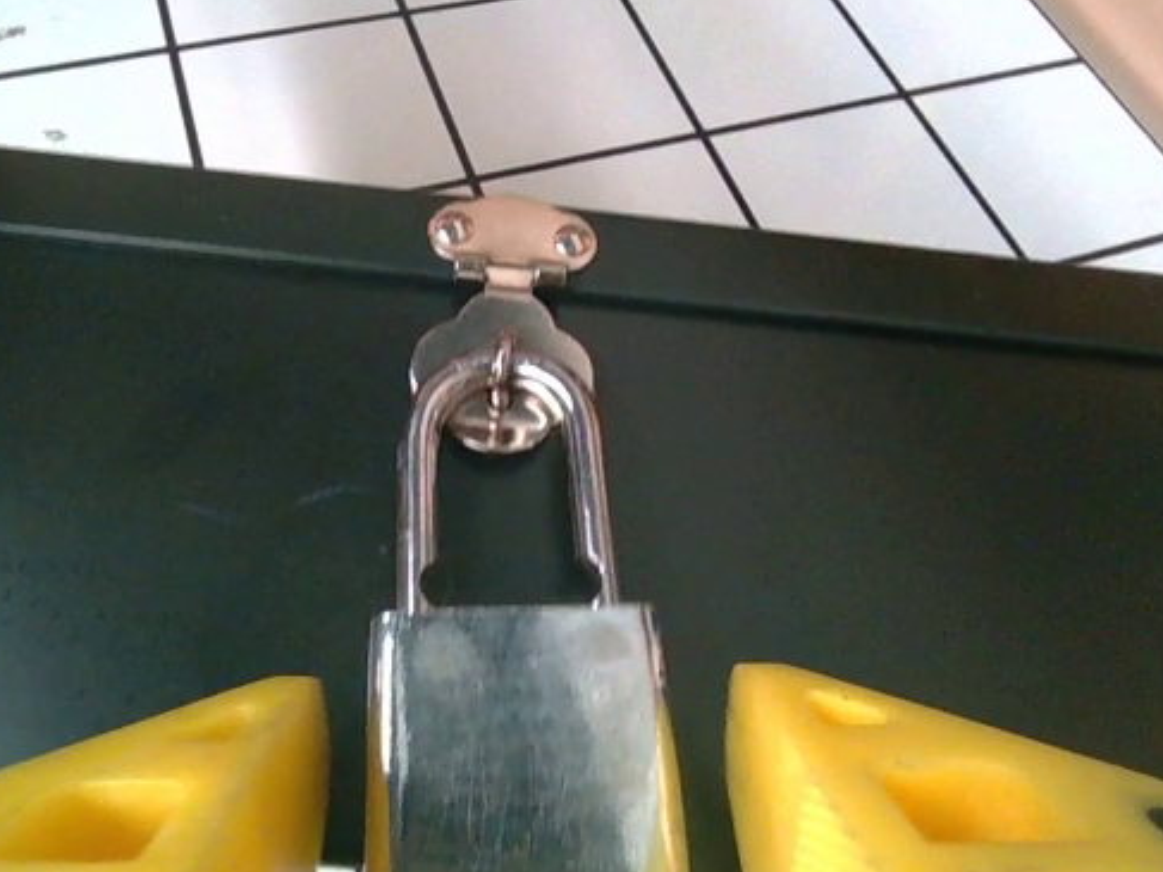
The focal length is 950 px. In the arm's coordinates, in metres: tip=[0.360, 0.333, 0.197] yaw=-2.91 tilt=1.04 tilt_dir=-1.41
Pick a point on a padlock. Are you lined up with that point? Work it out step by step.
Padlock: at (521, 775)
Where the gripper would land if it went straight down: (524, 721)
Error right in the picture: about -0.002 m
Error up in the picture: about -0.007 m
Picture right, in the arm's axes = (cos(yaw), sin(yaw)) = (cos(-2.91), sin(-2.91)) = (-0.973, -0.230)
Picture up, in the arm's axes = (-sin(yaw), cos(yaw)) = (0.230, -0.973)
Move = error right * picture right + error up * picture up = -0.002 * (-0.973, -0.230) + (-0.007) * (0.230, -0.973) = (0.000, 0.007) m
Target = tip + move = (0.360, 0.333) + (0.000, 0.007) = (0.360, 0.340) m
Length of the move = sqrt(0.000^2 + 0.007^2) = 0.007 m
Lined up (within 0.02 m)? 0.007 < 0.02, so yes
